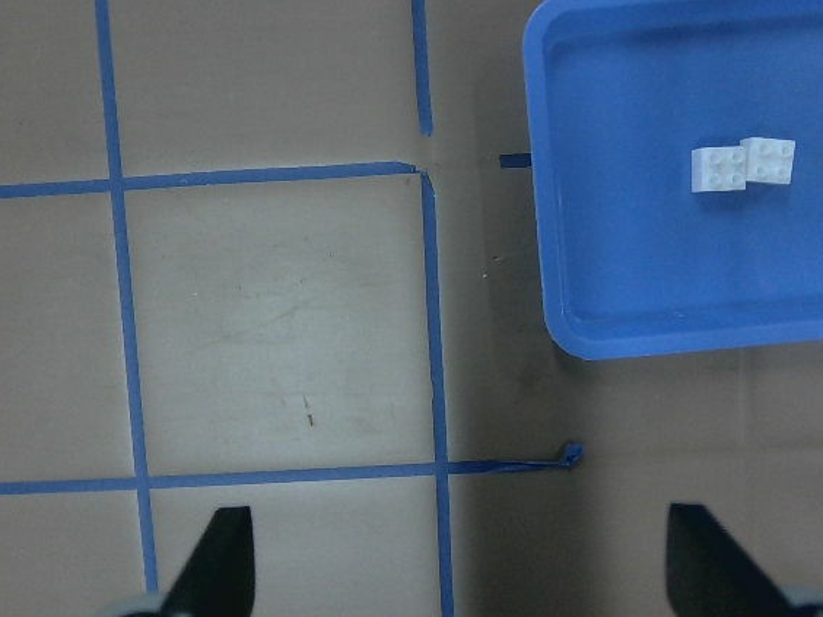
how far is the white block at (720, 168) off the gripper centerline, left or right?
Probably 21.5 centimeters right.
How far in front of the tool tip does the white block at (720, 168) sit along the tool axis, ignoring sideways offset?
34.7 centimeters ahead.
